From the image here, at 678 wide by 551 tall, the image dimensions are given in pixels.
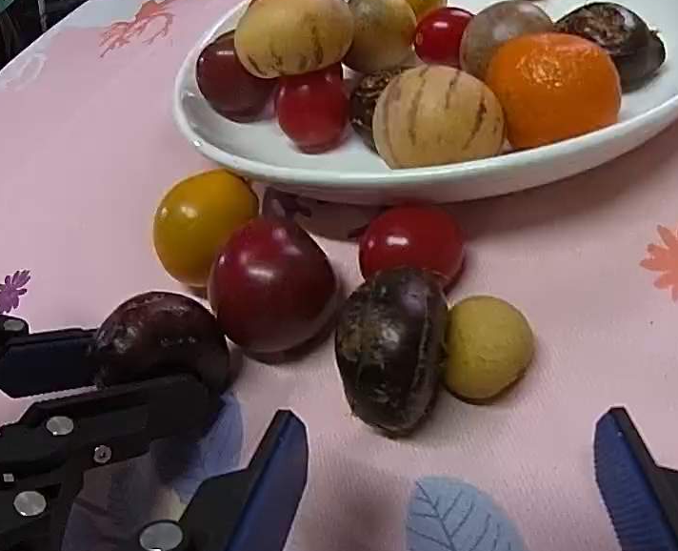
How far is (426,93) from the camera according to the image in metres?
0.162

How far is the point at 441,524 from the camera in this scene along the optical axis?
0.447 feet

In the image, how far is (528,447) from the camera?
5.56 inches

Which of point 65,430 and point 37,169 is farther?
point 37,169

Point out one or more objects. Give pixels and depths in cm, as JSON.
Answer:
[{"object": "small tan-green fruit", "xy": [487, 346], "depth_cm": 14.4}]

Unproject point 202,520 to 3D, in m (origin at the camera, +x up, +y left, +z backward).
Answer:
(-0.039, 0.024, -0.088)

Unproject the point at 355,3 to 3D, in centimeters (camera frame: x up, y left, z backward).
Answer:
(11.8, -0.3, -23.7)

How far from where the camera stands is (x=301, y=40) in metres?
0.196

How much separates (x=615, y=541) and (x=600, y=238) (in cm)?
9.9

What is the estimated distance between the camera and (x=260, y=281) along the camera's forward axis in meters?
0.167

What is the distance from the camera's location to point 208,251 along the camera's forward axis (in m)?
0.196

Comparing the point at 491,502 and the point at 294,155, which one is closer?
the point at 491,502

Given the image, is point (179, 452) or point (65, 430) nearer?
point (65, 430)

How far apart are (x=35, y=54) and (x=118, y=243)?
33.5 cm

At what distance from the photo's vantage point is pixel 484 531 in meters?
0.132

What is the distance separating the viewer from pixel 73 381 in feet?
0.552

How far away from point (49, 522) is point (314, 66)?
0.559 feet

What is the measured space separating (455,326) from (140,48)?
352 millimetres
